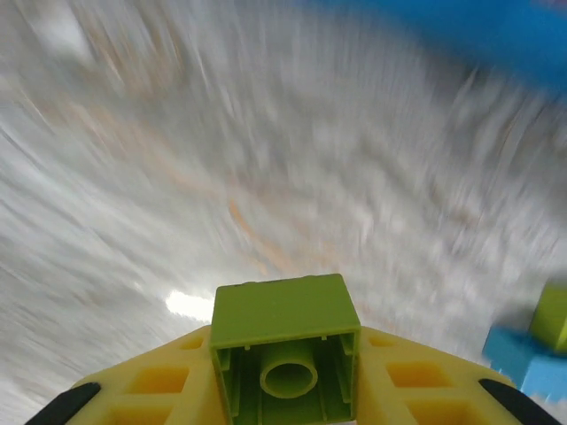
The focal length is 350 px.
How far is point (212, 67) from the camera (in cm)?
16.2
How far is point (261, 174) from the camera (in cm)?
17.3
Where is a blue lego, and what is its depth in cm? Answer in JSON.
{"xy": [534, 367], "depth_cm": 16.9}
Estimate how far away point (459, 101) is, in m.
0.174
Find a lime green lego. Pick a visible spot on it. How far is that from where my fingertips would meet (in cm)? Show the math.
Where the fingertips would meet: at (288, 343), depth ≈ 9.3 cm
Lime green lego: at (288, 328), depth ≈ 7.3 cm
Ahead = object depth − fingertip depth = 7.3 − 9.3 = -2.0 cm
Right of the fingertips ≈ 0.0 cm
Down from the fingertips ≈ -1.1 cm
Total distance = √(ahead² + right² + down²) = √((-2.0)² + 0.0² + (-1.1)²) = 2.3 cm
